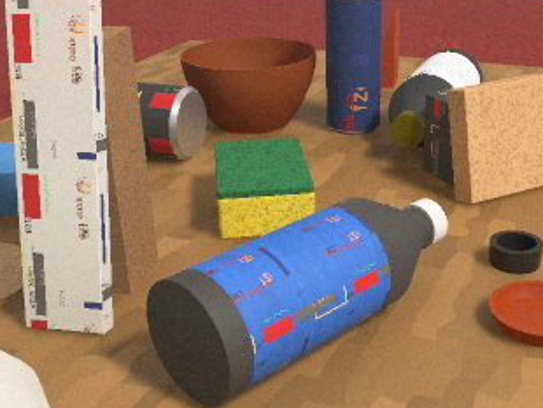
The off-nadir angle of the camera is 66 degrees.
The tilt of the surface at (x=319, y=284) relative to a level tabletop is 59 degrees.
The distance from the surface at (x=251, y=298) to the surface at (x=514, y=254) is 207 mm.
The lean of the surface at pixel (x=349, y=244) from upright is 52 degrees.
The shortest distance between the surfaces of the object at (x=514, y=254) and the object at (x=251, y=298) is 36 mm.
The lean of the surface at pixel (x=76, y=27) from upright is 13 degrees.
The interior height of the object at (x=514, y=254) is 13 mm.
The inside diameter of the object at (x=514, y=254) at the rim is 27 mm.
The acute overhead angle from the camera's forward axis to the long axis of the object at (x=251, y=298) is 49 degrees.
